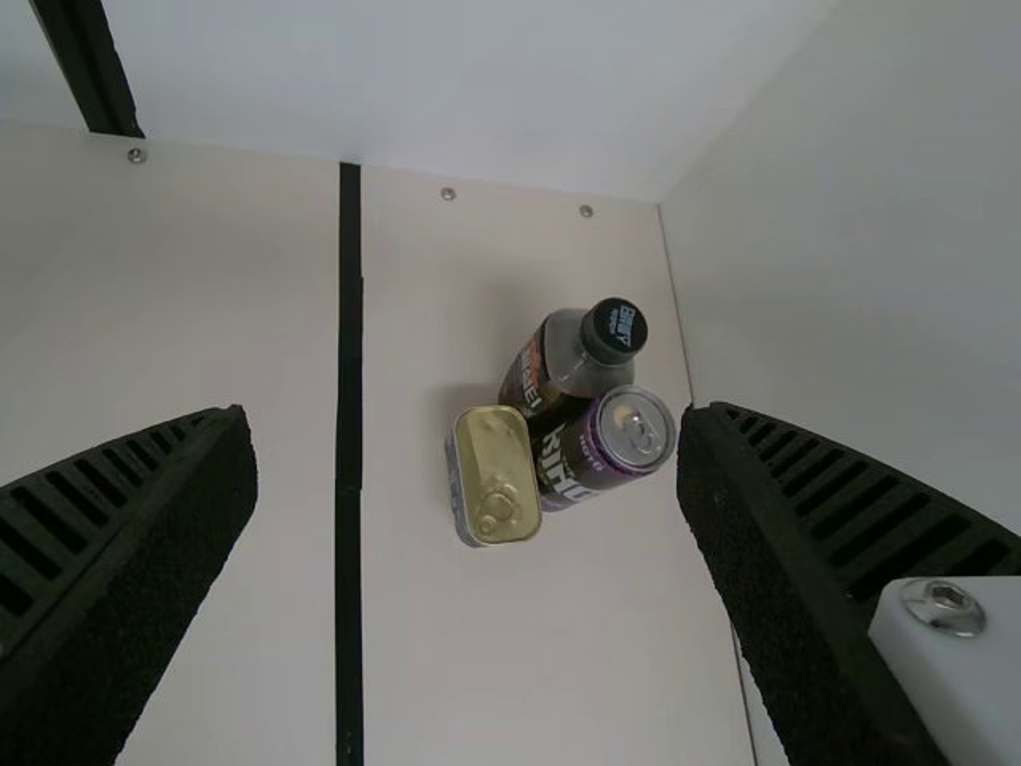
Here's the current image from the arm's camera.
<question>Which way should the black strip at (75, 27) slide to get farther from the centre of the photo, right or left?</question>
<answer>left</answer>
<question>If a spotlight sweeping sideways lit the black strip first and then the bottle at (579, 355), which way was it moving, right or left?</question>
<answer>right</answer>
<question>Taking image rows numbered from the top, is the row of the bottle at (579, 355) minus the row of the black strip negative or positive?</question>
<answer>positive</answer>
